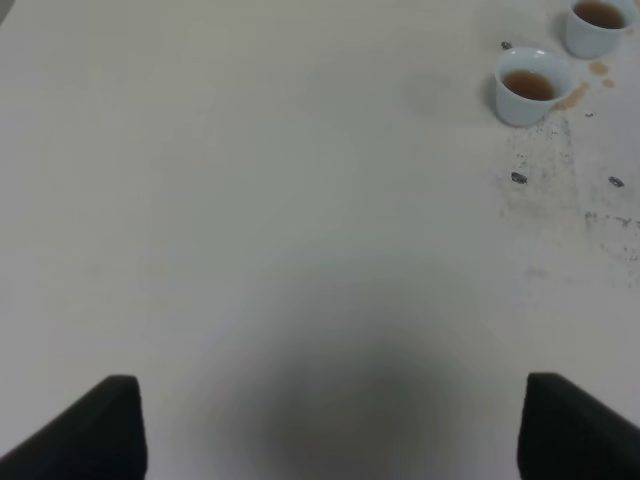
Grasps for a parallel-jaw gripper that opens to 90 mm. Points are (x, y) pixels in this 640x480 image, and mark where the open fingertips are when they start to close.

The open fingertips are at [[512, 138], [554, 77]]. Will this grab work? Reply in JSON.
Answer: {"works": true}

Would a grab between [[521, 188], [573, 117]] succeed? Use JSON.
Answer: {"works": false, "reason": "slips"}

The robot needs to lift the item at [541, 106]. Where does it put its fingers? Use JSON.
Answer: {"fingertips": [[473, 83], [573, 119]]}

